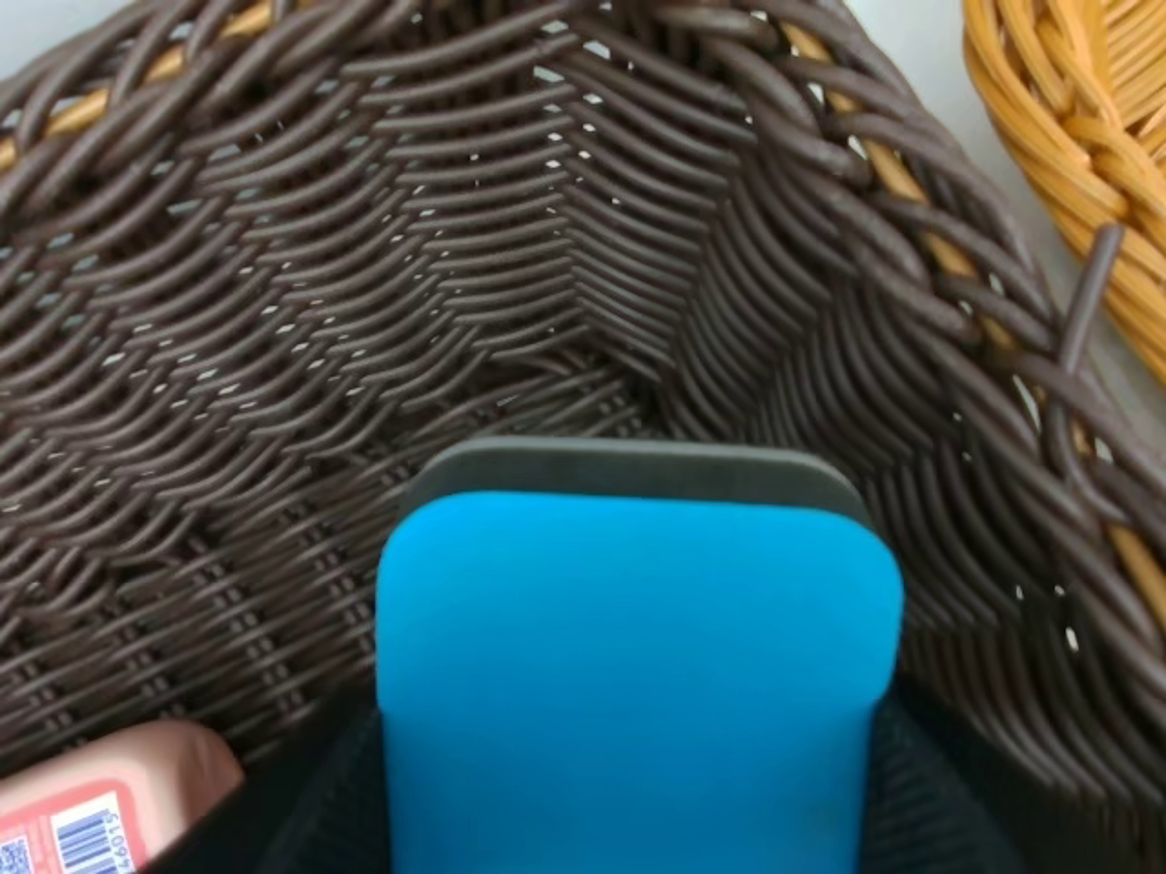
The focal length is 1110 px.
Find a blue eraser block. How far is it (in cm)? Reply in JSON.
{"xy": [640, 691], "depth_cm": 9.5}
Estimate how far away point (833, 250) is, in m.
0.140
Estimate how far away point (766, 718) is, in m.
0.096
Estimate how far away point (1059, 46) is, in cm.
15.5
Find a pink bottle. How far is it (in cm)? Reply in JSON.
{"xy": [112, 800], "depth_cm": 18.4}
